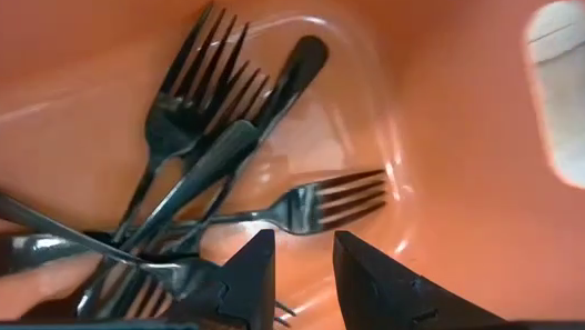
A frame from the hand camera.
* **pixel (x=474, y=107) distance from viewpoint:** 15.2 cm.
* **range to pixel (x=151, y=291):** 16.4 cm.
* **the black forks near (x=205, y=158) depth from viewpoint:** 16.7 cm.
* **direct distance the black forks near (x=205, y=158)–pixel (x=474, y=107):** 11.7 cm.
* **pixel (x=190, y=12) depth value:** 14.9 cm.
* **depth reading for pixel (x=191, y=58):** 16.0 cm.
